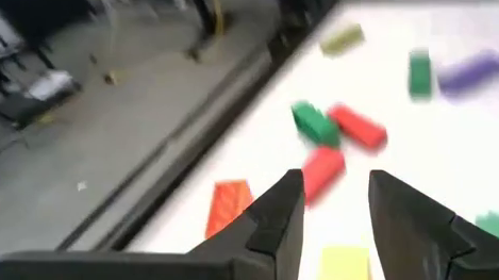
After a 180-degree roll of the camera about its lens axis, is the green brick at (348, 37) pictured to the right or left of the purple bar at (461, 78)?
right
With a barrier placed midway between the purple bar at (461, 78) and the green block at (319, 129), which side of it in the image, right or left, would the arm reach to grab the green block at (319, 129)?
left
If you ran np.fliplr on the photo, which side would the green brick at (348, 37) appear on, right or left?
left
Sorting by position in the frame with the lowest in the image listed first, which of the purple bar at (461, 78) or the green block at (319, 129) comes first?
the green block
